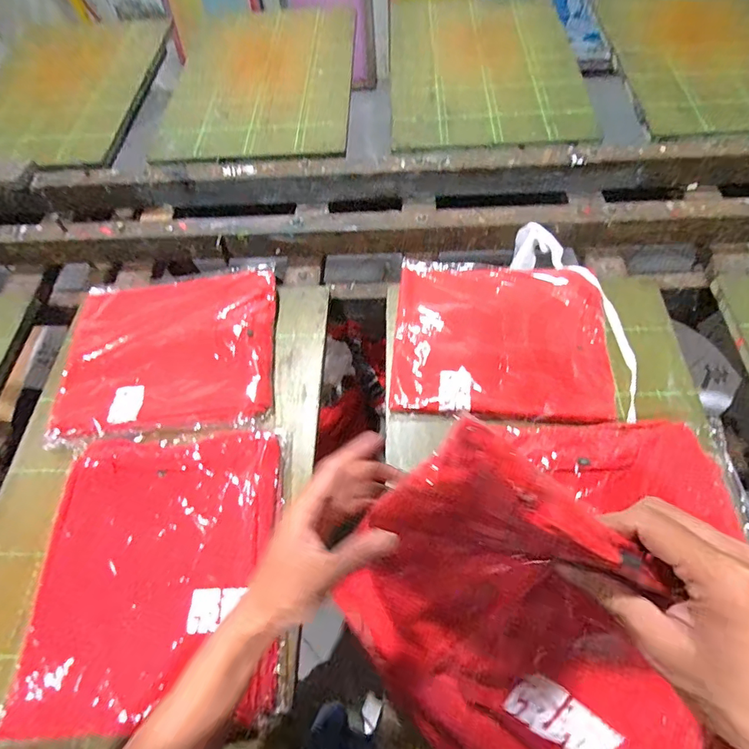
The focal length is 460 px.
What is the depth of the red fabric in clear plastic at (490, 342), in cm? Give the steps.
Opposite edges: (392, 343), (607, 343)
True size ≈ 29.8 cm
Size in the image = 607 - 392 = 215 px
Depth = focal length · true size / size in the image = 460 · 29.8 / 215 = 63.8 cm
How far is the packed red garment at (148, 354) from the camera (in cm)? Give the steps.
Opposite edges: (63, 366), (274, 348)
True size ≈ 29.9 cm
Size in the image = √((274 - 63)² + (366 - 348)²) = 212 px
Depth = focal length · true size / size in the image = 460 · 29.9 / 212 = 64.9 cm
